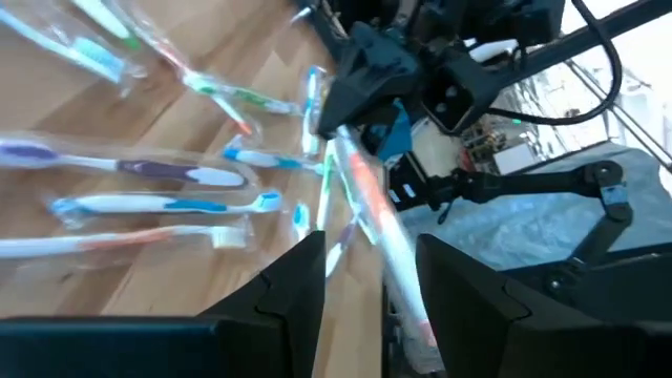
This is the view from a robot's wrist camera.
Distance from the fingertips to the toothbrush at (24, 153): 19.4 cm.
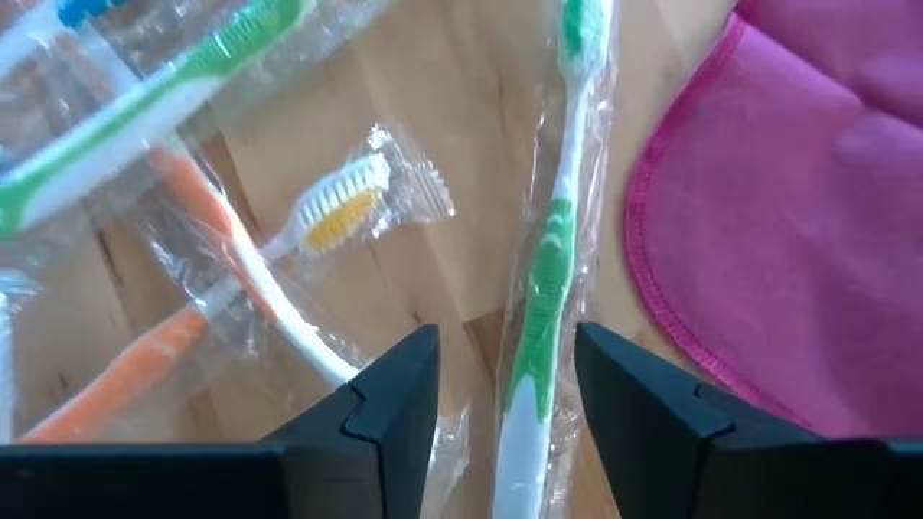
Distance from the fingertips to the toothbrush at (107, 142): 11.3 cm.
